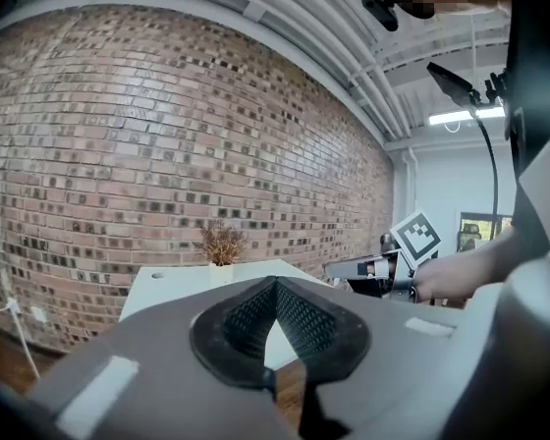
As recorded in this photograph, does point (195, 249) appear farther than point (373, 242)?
No

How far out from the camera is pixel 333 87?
1.194m

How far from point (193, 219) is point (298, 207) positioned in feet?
2.237

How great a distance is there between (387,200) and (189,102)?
10.308ft

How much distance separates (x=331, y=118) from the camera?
1.199m

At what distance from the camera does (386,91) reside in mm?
1088

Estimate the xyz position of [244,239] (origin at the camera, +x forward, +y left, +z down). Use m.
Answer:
(0.835, 0.176, 0.111)

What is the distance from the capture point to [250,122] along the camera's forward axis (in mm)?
764

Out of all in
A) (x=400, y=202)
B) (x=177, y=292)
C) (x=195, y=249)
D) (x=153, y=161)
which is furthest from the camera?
(x=400, y=202)

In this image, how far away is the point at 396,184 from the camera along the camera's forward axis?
8.674 ft

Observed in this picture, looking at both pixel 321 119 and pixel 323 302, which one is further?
pixel 321 119

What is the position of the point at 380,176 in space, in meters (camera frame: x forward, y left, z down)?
(2.075, -1.741, -0.694)

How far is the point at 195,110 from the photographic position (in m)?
0.582

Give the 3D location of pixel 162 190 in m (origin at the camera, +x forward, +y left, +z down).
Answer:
(0.566, 0.510, -0.129)

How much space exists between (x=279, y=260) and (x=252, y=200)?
43.4 centimetres

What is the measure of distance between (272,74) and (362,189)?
5.133ft

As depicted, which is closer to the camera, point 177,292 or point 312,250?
point 177,292

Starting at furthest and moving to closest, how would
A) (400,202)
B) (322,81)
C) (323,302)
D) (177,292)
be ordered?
(400,202), (322,81), (177,292), (323,302)

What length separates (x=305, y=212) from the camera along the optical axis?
1.099 metres

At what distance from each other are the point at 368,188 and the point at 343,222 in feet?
2.640

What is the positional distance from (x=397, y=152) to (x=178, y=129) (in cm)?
341.0

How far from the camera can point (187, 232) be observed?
65.5cm

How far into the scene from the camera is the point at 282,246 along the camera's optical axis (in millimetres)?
1003
